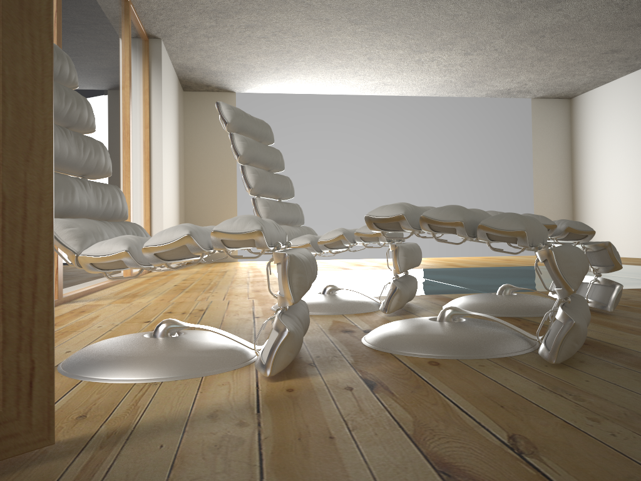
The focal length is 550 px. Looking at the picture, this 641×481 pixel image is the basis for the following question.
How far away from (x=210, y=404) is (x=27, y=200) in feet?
1.76

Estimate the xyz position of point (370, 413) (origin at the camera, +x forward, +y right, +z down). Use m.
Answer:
(1.06, 0.10, 0.36)

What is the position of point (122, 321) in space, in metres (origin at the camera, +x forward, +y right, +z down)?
(2.29, -0.82, 0.40)

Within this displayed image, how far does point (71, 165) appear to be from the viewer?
5.27 feet

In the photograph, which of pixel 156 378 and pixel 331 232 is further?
pixel 331 232

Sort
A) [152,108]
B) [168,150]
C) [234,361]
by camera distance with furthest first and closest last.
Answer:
[168,150] > [152,108] > [234,361]

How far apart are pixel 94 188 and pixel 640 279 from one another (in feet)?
12.4

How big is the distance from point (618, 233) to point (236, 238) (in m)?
7.68

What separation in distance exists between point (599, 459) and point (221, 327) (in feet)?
4.94

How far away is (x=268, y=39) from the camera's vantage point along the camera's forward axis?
590 cm

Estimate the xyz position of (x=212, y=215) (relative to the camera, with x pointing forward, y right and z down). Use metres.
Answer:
(7.94, -1.55, -0.12)

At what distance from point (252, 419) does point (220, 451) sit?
0.51ft

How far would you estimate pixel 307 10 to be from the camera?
17.0ft

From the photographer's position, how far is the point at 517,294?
250 centimetres

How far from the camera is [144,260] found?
55.1 inches

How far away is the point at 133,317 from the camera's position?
240 centimetres

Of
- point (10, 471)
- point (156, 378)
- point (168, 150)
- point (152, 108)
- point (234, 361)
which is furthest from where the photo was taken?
point (168, 150)

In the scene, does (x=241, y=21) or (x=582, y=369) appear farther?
(x=241, y=21)

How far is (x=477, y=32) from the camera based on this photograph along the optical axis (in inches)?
229

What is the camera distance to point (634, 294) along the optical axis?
303 centimetres

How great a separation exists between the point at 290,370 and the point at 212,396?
0.89 feet

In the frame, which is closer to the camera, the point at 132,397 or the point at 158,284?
the point at 132,397

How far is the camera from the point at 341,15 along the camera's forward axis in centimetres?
531
